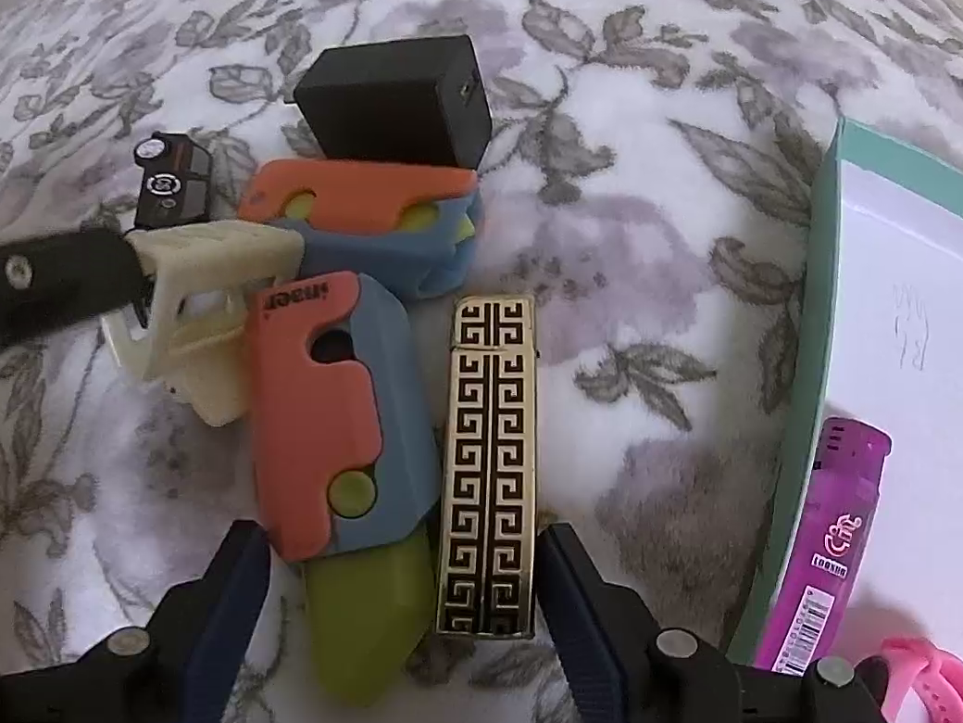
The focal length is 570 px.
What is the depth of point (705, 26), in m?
0.178
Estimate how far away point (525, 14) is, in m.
0.202
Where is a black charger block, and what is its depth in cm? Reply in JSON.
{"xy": [387, 102], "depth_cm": 14.9}
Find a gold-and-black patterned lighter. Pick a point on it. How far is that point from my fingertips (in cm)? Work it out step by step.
Where the fingertips would meet: pixel (401, 538), depth ≈ 12.9 cm
Gold-and-black patterned lighter: pixel (485, 588), depth ≈ 11.0 cm
Forward = object depth - fingertip depth = 11.0 - 12.9 = -1.9 cm
Right of the fingertips ≈ 1.7 cm
Down from the fingertips ≈ 0.6 cm
Distance = √(forward² + right² + down²) = √((-1.9)² + 1.7² + 0.6²) = 2.6 cm
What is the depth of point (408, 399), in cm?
12.8
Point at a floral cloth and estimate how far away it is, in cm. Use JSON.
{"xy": [675, 65], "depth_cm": 17.2}
